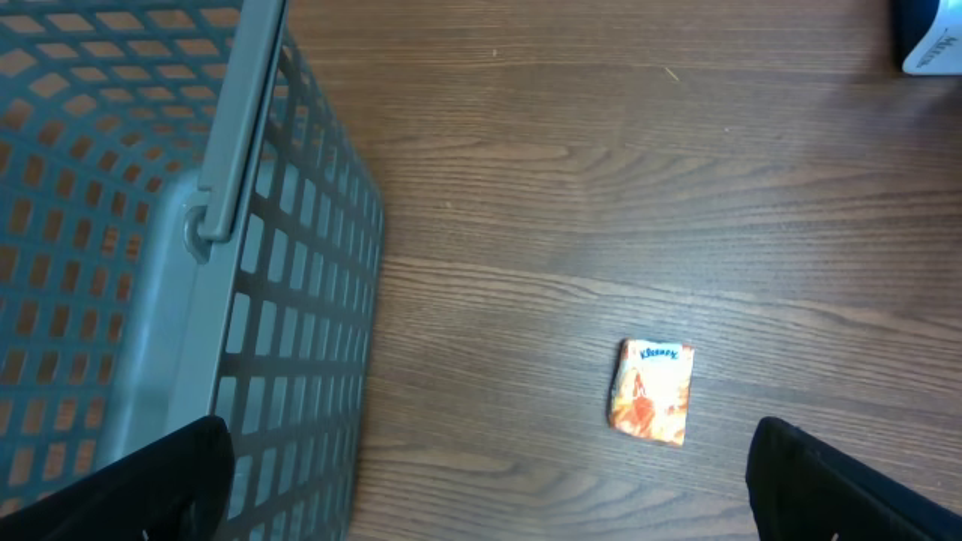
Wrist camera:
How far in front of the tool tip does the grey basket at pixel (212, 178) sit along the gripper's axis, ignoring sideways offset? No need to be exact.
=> Something like 11 cm.
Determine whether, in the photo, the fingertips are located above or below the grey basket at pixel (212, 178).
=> In the photo, the fingertips are below the grey basket at pixel (212, 178).
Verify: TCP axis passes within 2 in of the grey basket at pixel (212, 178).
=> No.
